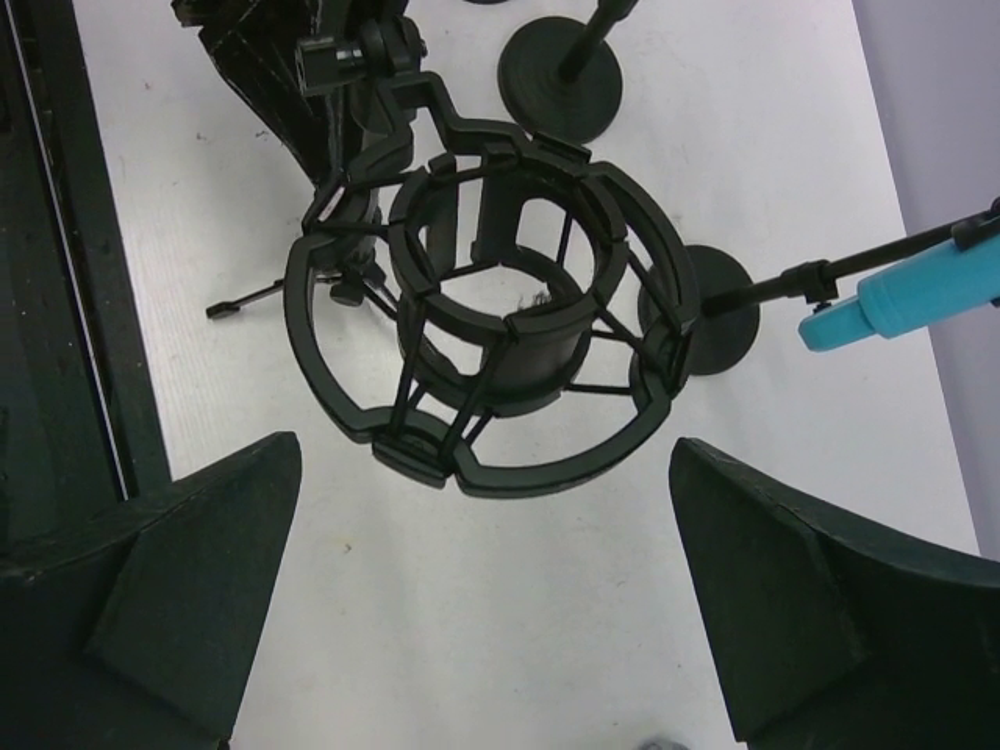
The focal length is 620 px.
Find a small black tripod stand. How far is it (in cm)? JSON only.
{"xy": [560, 71], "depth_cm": 50.8}
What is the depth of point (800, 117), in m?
0.59
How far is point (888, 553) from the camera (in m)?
0.08
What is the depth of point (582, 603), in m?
0.50
